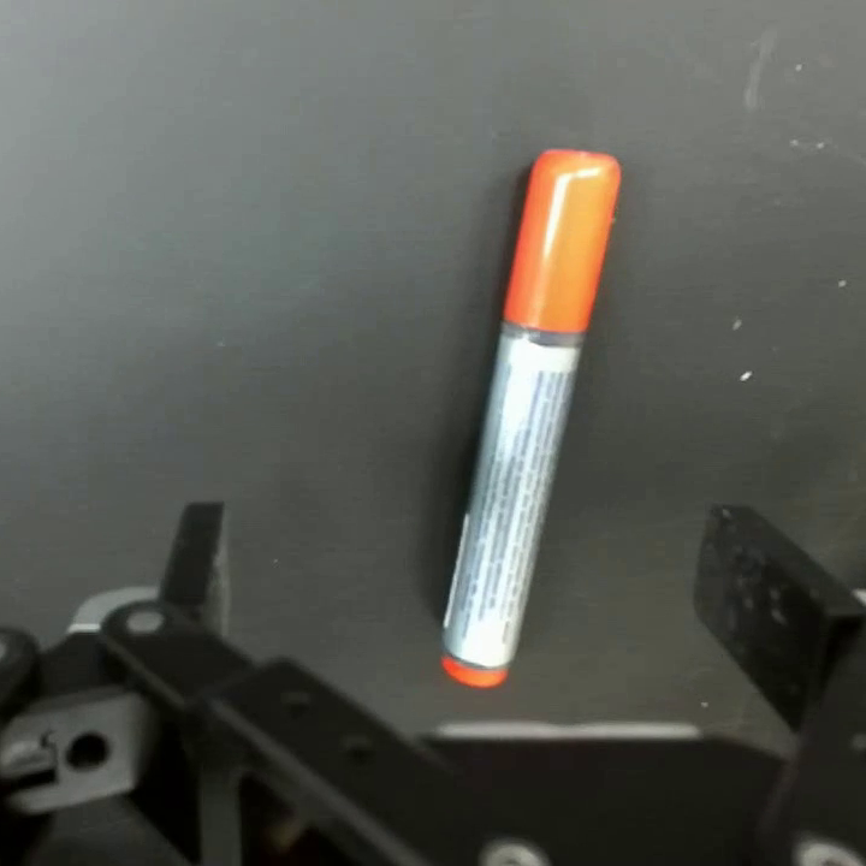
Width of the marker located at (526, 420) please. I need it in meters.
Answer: 0.018 meters.
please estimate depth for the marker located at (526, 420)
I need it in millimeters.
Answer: 196 millimeters.
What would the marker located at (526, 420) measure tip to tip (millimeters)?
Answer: 130 millimeters.
